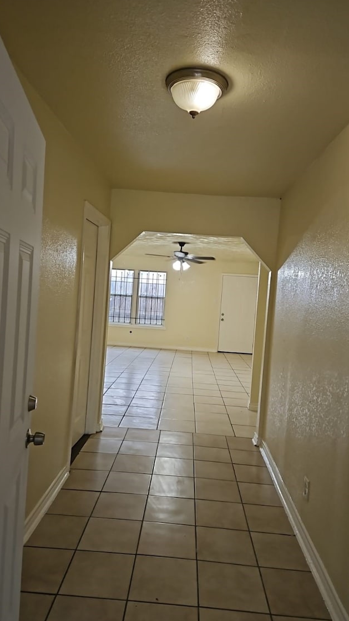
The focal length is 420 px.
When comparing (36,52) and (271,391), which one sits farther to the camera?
(271,391)

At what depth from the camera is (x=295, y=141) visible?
2421 mm

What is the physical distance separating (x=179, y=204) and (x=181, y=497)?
2499 mm

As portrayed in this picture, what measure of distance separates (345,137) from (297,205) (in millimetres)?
993

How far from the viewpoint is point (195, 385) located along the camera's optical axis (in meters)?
6.30

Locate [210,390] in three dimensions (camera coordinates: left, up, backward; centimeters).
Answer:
(-52, -116, -600)

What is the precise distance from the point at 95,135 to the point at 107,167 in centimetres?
64

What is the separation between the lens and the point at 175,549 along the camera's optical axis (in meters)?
2.28

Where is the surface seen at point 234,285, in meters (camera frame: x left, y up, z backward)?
(-1.45, 0.60, -9.94)

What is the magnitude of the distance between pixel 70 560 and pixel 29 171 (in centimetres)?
191

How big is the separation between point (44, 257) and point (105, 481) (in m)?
1.71

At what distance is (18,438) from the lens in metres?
1.31

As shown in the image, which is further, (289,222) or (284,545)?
(289,222)

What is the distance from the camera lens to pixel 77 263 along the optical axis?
2.99m

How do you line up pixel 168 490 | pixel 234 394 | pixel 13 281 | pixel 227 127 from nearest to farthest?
1. pixel 13 281
2. pixel 227 127
3. pixel 168 490
4. pixel 234 394

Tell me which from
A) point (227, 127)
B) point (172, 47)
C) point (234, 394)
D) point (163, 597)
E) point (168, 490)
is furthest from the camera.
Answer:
point (234, 394)

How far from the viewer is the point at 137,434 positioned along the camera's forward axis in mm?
3983

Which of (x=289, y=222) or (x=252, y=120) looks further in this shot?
(x=289, y=222)

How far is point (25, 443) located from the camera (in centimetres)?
140

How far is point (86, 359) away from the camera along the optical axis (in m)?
3.81

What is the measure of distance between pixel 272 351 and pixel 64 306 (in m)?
1.91

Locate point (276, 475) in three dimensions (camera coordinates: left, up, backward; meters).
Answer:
(-0.77, -1.25, -3.14)

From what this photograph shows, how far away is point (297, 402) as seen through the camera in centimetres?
272
